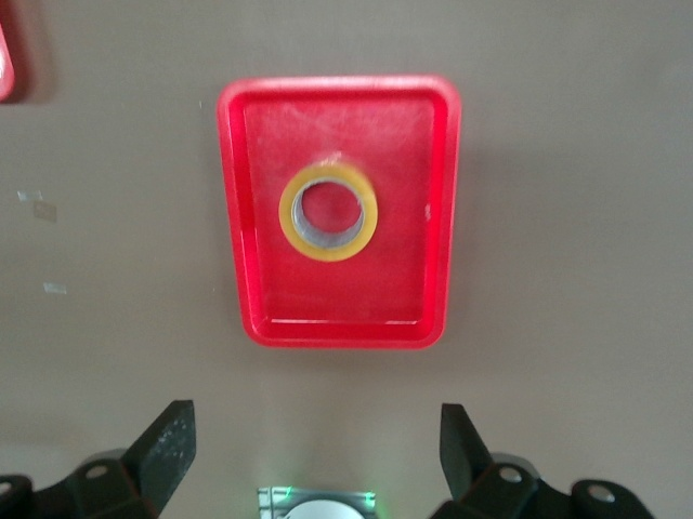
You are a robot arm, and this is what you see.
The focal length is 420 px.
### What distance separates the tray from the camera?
20.5 in.

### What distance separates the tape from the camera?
20.6 in.

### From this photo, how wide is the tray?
10.6 in.

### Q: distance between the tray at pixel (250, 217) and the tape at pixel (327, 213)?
3.8 in.

